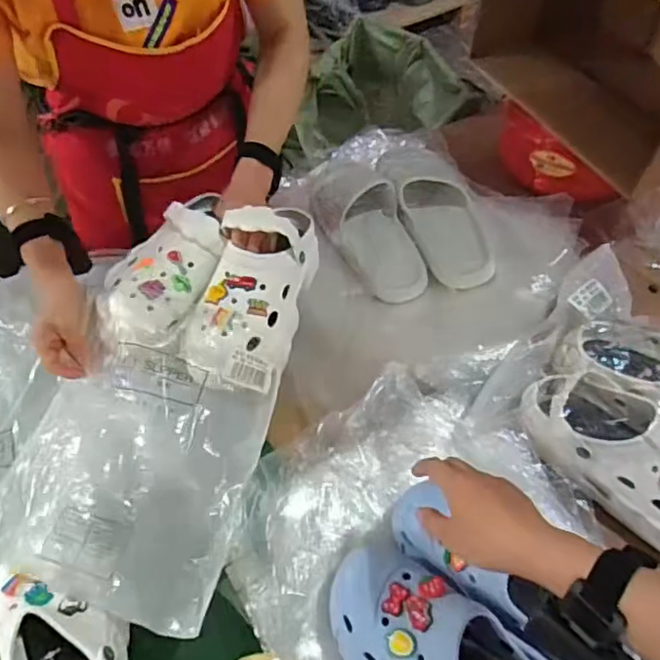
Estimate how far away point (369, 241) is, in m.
0.844
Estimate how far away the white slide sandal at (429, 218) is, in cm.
88.7
